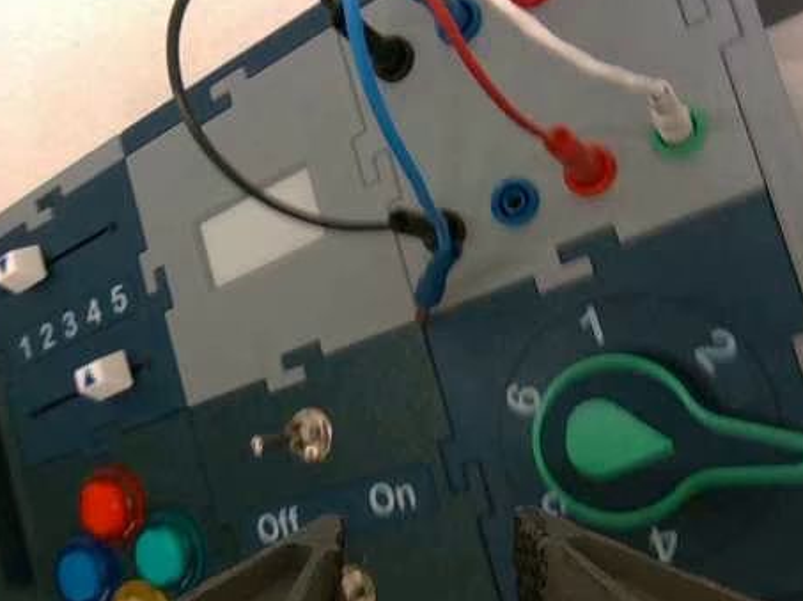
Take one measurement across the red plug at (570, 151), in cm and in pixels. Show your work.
True span ≈ 2.1 cm
Edges: (550, 131), (607, 188)
Span in the image = sqrt((607 - 550)^2 + (188 - 131)^2) = 81 px
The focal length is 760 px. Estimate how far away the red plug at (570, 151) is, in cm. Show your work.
Distance from the camera = focal length * true span / span in the image = 760 * 2.1 / 81 = 19.7 cm
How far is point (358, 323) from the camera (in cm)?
24.2
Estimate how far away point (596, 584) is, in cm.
10.1
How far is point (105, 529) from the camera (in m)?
0.290
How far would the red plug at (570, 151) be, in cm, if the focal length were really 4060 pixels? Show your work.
Distance from the camera = focal length * true span / span in the image = 4060 * 2.1 / 81 = 105.3 cm
